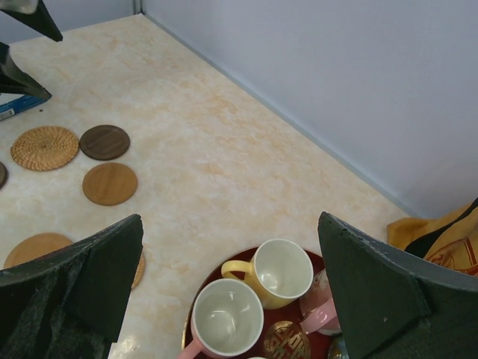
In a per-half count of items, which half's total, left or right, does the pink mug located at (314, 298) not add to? left
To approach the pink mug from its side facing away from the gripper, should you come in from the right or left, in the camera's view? right
